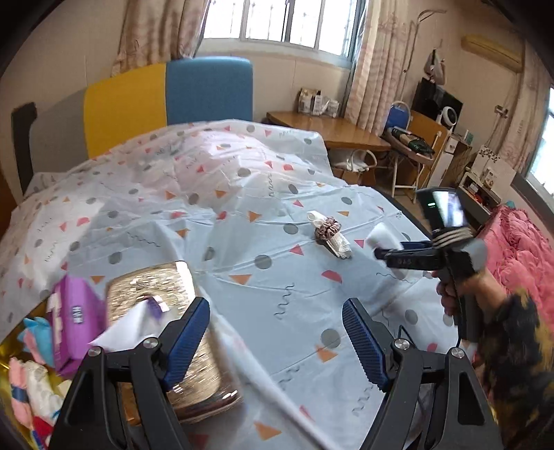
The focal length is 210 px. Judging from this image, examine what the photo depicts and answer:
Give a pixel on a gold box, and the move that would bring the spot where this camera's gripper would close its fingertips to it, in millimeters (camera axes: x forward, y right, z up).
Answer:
[163, 287], offset (71, -119, -15)

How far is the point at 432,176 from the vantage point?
5.174 ft

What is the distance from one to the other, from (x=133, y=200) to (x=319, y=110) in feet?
3.901

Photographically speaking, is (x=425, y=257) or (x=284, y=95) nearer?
(x=425, y=257)

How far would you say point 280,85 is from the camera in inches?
40.61

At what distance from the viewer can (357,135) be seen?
975 mm

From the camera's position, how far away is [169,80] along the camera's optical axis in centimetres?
59.5

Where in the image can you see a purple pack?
[74, 315]

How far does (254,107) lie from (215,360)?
128.1 cm

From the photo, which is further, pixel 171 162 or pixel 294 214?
pixel 171 162

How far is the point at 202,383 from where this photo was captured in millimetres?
144

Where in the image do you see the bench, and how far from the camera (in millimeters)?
(277, 294), 332 millimeters

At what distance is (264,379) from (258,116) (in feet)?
4.244

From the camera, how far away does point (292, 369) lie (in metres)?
0.249

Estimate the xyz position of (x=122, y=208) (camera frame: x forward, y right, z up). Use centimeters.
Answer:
(44.1, -39.2, 8.5)

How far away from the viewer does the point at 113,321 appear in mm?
162

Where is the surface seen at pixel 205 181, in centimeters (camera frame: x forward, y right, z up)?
(48.4, -16.8, 14.5)

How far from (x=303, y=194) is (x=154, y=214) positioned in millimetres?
364

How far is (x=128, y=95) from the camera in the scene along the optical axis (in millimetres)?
547

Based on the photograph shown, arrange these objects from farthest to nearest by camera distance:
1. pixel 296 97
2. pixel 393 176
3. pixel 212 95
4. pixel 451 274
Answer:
pixel 393 176, pixel 296 97, pixel 212 95, pixel 451 274
